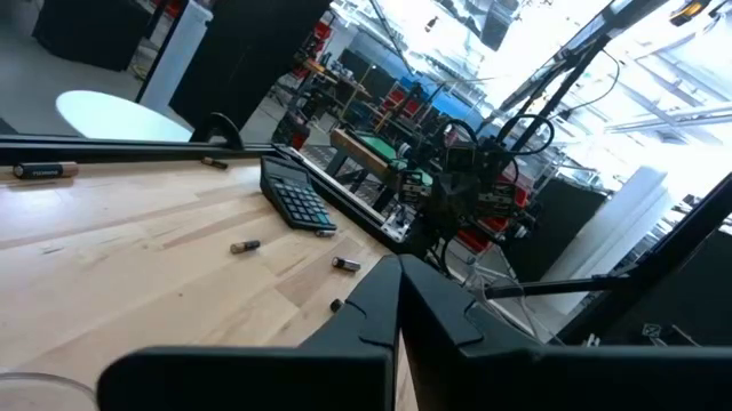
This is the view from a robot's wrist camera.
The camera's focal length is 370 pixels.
Query: Is the dark cylindrical battery @ (29, 170) inside 7 in of the manipulator's finger tips? Reply YES or NO.
Result: NO
